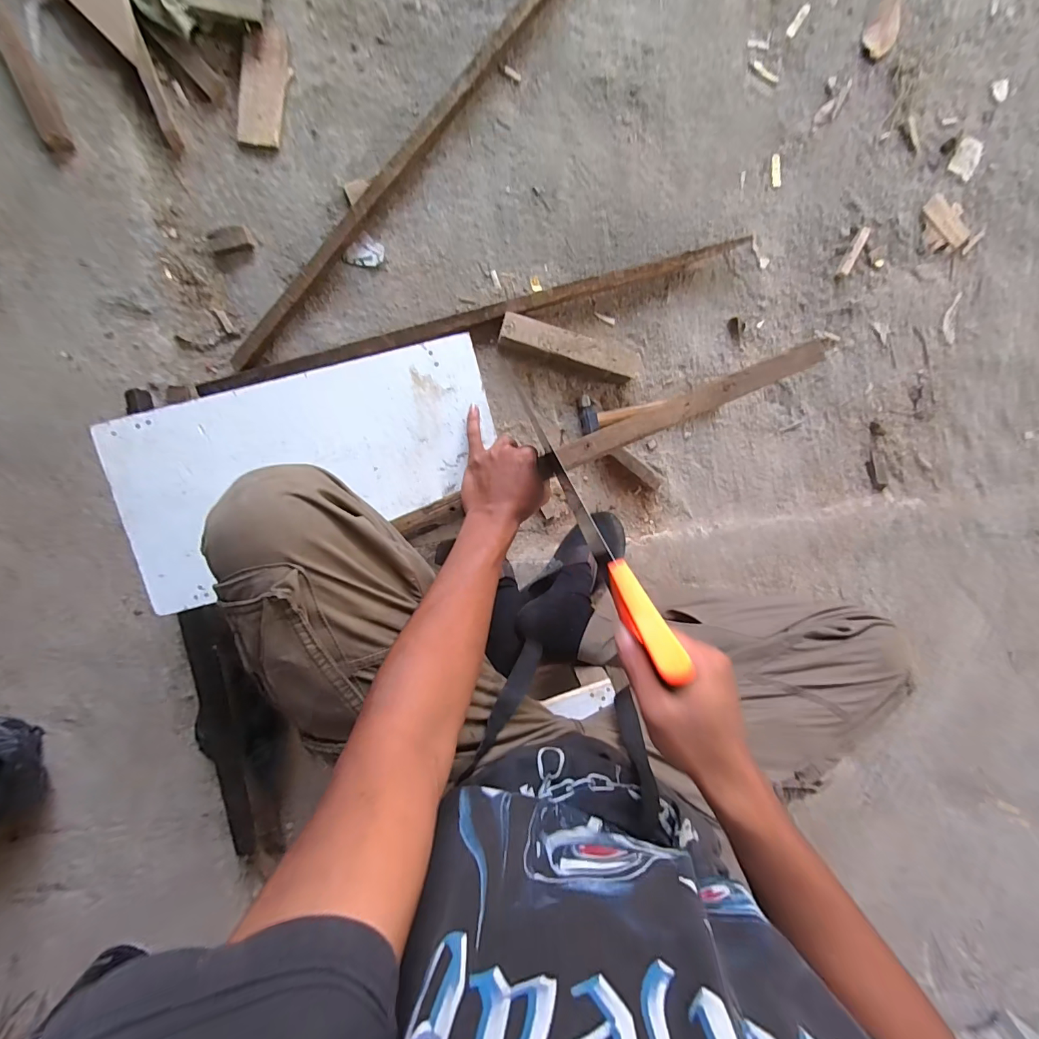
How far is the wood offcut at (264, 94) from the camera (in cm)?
70.6
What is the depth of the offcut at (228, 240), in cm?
71.6
